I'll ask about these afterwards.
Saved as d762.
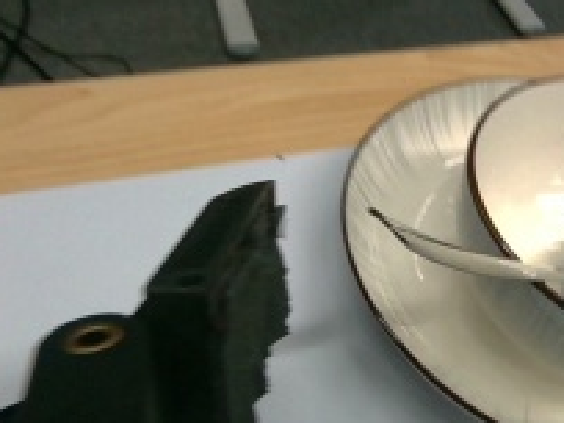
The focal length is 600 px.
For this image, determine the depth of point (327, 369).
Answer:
21.2 cm
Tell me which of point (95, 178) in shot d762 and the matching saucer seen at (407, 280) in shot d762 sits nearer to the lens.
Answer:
the matching saucer seen at (407, 280) in shot d762
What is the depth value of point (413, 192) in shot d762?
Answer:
25.0 cm
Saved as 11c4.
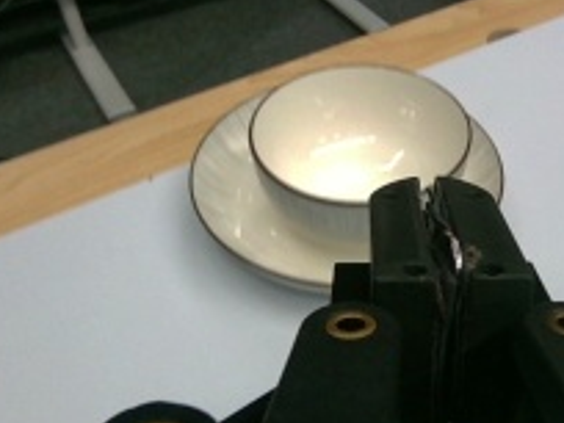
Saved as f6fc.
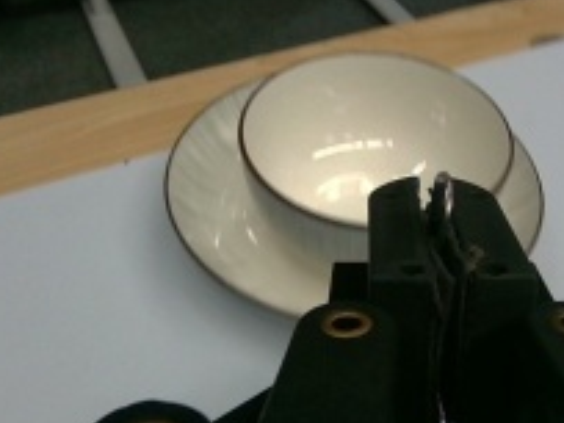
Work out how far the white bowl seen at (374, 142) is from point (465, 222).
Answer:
20.7 cm
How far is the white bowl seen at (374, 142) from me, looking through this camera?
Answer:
29.5 cm
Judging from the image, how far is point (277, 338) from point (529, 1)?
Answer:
42.1 cm
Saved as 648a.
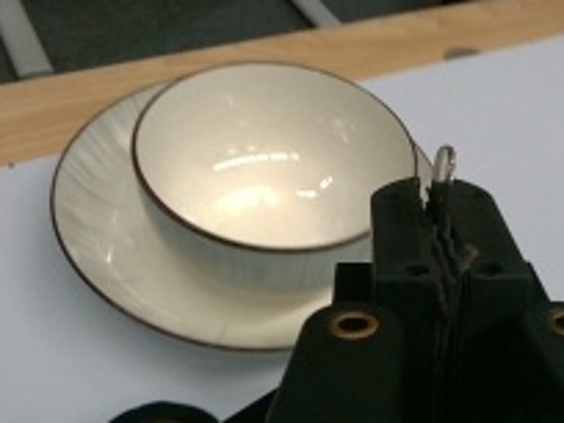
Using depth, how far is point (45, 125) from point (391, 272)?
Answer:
34.2 cm
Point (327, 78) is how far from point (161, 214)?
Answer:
10.9 cm
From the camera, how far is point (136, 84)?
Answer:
42.0 cm
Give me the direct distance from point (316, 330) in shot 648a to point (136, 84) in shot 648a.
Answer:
37.4 cm
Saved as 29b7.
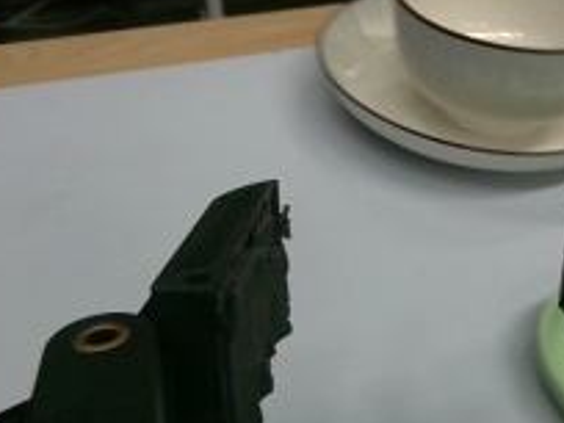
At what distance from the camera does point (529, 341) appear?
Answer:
21.1 cm
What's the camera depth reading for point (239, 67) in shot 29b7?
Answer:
36.7 cm
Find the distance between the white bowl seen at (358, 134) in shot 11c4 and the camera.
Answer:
35.4 cm
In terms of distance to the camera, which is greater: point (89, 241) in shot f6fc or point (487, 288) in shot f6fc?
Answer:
point (89, 241) in shot f6fc
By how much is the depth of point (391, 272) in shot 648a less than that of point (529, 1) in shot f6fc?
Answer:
43.8 cm
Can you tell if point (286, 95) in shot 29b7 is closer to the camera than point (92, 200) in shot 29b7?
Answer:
no
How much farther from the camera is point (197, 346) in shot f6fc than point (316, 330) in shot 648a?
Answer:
19.1 cm
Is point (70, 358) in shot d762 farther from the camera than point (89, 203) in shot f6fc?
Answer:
no
